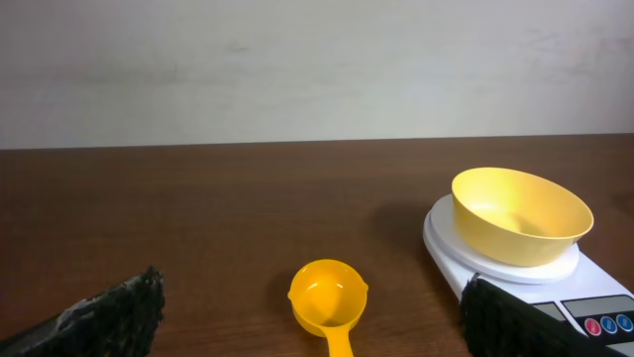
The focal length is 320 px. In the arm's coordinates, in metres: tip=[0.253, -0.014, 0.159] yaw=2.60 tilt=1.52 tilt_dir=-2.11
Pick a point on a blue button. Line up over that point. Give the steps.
Blue button: at (608, 323)
Where the gripper would land: below the image
Offset right in the image ≈ 0.242 m
Offset up in the image ≈ 0.107 m
Image right, in the arm's axes = (cos(yaw), sin(yaw)) = (cos(2.60), sin(2.60)) = (-0.857, 0.516)
Image up, in the arm's axes = (-sin(yaw), cos(yaw)) = (-0.516, -0.857)
Move = offset right * image right + offset up * image up = 0.242 * (-0.857, 0.516) + 0.107 * (-0.516, -0.857) = (-0.263, 0.033) m
Target = tip + move = (0.253, -0.014) + (-0.263, 0.033) = (-0.010, 0.019) m
Length of the move = sqrt((-0.263)^2 + 0.033^2) = 0.265 m
Lined up before moving (within 0.02 m)? 0.265 >= 0.02, so no
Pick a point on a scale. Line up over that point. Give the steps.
Scale: at (567, 287)
Where the gripper would land: below the image
Offset right in the image ≈ 0.230 m
Offset up in the image ≈ 0.141 m
Image right, in the arm's axes = (cos(yaw), sin(yaw)) = (cos(2.60), sin(2.60)) = (-0.857, 0.516)
Image up, in the arm's axes = (-sin(yaw), cos(yaw)) = (-0.516, -0.857)
Move = offset right * image right + offset up * image up = 0.230 * (-0.857, 0.516) + 0.141 * (-0.516, -0.857) = (-0.270, -0.002) m
Target = tip + move = (0.253, -0.014) + (-0.270, -0.002) = (-0.017, -0.016) m
Length of the move = sqrt((-0.270)^2 + (-0.002)^2) = 0.270 m
Lined up before moving (within 0.02 m)? 0.270 >= 0.02, so no
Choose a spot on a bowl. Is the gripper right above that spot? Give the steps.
Bowl: at (522, 218)
Where the gripper would land: below the image
Offset right in the image ≈ 0.224 m
Offset up in the image ≈ 0.218 m
Image right, in the arm's axes = (cos(yaw), sin(yaw)) = (cos(2.60), sin(2.60)) = (-0.857, 0.516)
Image up, in the arm's axes = (-sin(yaw), cos(yaw)) = (-0.516, -0.857)
Move = offset right * image right + offset up * image up = 0.224 * (-0.857, 0.516) + 0.218 * (-0.516, -0.857) = (-0.304, -0.071) m
Target = tip + move = (0.253, -0.014) + (-0.304, -0.071) = (-0.051, -0.085) m
Length of the move = sqrt((-0.304)^2 + (-0.071)^2) = 0.312 m
Lined up (within 0.02 m)? 0.312 >= 0.02, so no
